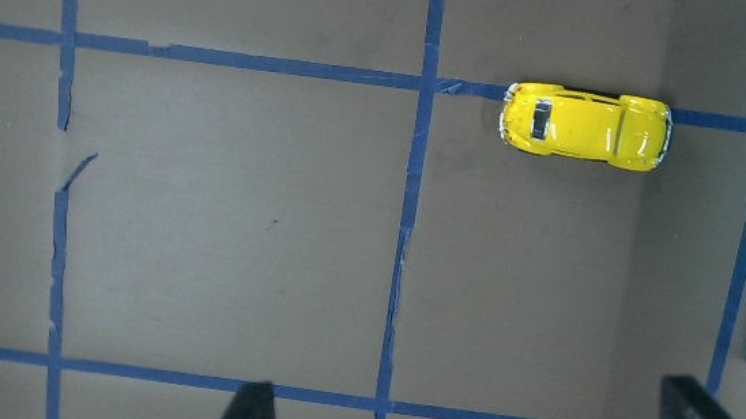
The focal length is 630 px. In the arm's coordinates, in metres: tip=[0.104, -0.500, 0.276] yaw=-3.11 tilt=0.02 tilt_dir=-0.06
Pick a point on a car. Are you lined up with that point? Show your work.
Car: at (547, 117)
Going straight down, the gripper lands at: (442, 202)
Error right in the picture ≈ 0.069 m
Error up in the picture ≈ 0.059 m
Picture right, in the arm's axes = (cos(yaw), sin(yaw)) = (cos(-3.11), sin(-3.11)) = (-1.000, -0.032)
Picture up, in the arm's axes = (-sin(yaw), cos(yaw)) = (0.032, -1.000)
Move = error right × picture right + error up × picture up = 0.069 × (-1.000, -0.032) + 0.059 × (0.032, -1.000) = (-0.067, -0.061) m
Goal = tip + move = (0.104, -0.500) + (-0.067, -0.061) = (0.037, -0.561) m
Length of the move = √((-0.067)² + (-0.061)²) = 0.091 m
Lined up (within 0.02 m)? 0.091 ≥ 0.02, so no
